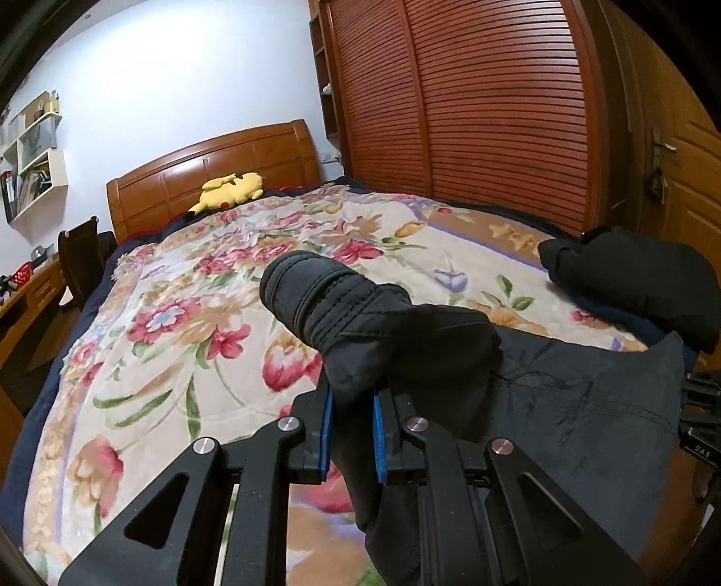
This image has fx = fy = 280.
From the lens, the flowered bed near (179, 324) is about 51.2cm away.
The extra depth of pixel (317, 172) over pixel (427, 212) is 100.7cm.
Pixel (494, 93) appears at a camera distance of 59.2cm.
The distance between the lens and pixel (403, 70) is 84.9cm.
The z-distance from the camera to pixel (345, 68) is 117.1cm.
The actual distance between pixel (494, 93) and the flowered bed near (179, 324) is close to 105.7cm.
